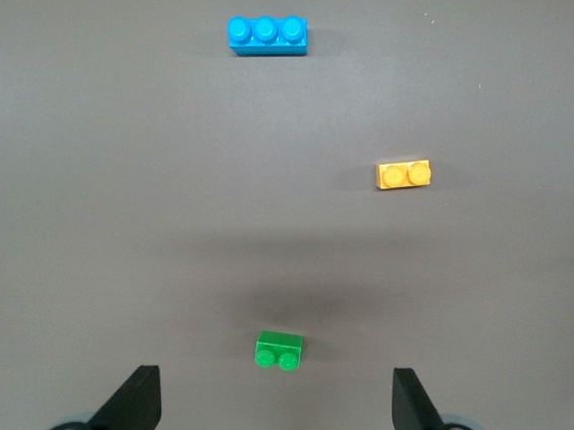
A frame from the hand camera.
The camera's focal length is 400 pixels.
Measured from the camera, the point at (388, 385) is 0.578 metres away.
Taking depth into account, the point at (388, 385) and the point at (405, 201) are 0.279 metres apart.
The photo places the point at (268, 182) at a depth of 0.542 metres.
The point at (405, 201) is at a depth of 0.531 metres.
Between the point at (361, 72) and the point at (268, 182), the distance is 0.188 metres.
